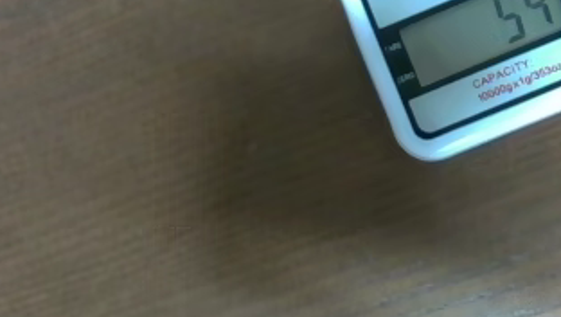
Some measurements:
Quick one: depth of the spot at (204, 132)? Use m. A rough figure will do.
Roughly 0.21 metres
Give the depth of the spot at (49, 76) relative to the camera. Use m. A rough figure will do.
Roughly 0.23 metres
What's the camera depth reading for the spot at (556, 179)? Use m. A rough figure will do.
Roughly 0.18 metres
